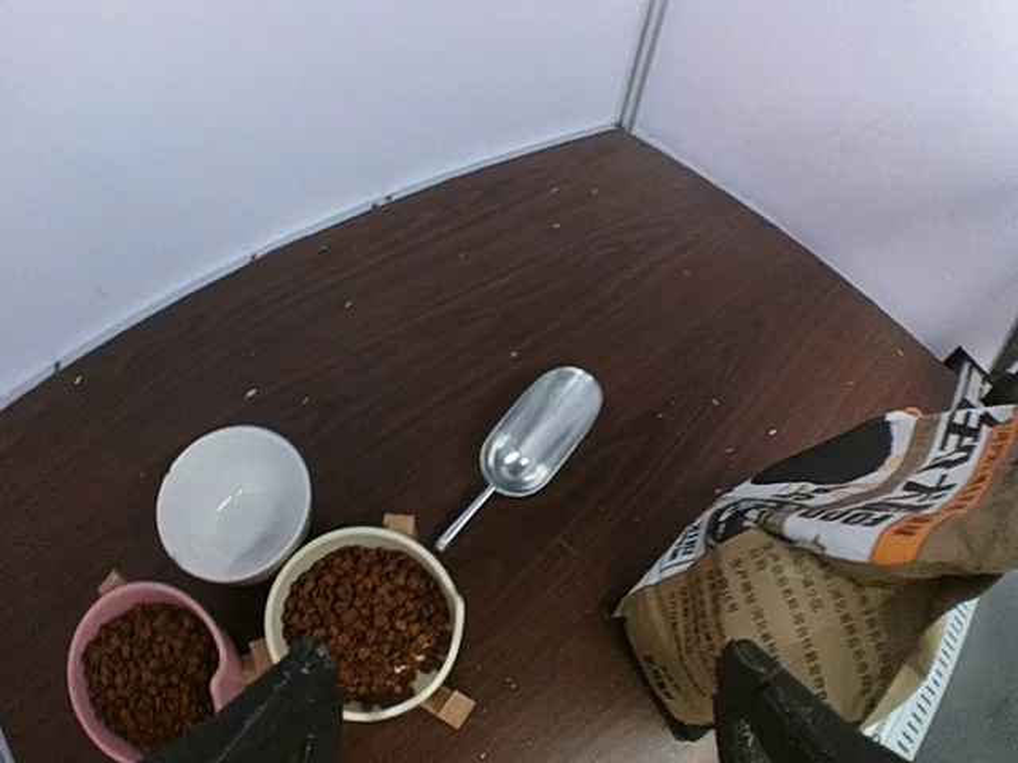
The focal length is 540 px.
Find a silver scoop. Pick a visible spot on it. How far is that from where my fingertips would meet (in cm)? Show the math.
Where the fingertips would meet: pixel (528, 674), depth ≈ 9.3 cm
Silver scoop: pixel (528, 445), depth ≈ 41.8 cm
Ahead = object depth - fingertip depth = 41.8 - 9.3 = 32.5 cm
Right of the fingertips ≈ 0.3 cm
Down from the fingertips ≈ -1.5 cm
Straight-line distance = sqrt(ahead^2 + right^2 + down^2) = sqrt(32.5^2 + 0.3^2 + (-1.5)^2) = 32.5 cm
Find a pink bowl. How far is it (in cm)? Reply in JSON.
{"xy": [228, 682], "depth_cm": 25.8}
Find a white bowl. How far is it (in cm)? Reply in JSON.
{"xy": [234, 493], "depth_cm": 36.3}
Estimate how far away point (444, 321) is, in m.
0.528
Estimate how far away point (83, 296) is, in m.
0.434
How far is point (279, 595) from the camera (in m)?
0.306
